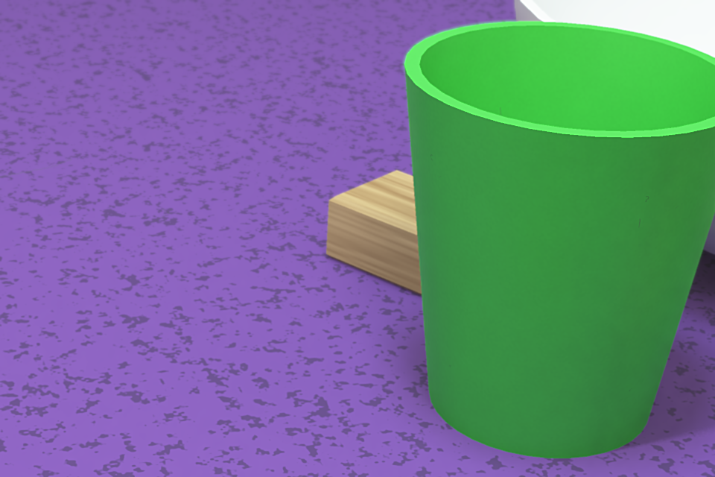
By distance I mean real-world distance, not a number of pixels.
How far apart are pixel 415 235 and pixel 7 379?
104 millimetres

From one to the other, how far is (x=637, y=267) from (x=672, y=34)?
205 millimetres

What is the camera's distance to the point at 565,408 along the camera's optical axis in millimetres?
323

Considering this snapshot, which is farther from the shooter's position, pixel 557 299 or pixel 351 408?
pixel 351 408

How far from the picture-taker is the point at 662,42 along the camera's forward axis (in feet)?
1.12

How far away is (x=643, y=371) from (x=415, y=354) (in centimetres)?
6.1

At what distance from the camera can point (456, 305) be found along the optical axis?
32.2 cm

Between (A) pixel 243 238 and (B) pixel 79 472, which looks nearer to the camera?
(B) pixel 79 472

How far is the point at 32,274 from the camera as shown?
39.4 cm

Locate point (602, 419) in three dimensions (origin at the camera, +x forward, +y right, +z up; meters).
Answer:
(0.327, 0.050, -0.037)

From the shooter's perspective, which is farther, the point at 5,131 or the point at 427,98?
the point at 5,131

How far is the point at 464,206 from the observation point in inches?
12.13

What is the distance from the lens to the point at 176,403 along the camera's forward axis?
34.2 centimetres

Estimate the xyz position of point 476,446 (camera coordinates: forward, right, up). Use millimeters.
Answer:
(333, 25, -43)

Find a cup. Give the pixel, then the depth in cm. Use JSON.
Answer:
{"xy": [556, 225], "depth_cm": 30.0}

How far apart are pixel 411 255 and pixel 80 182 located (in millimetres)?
108

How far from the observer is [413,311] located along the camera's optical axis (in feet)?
1.27

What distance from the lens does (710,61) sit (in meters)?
0.33
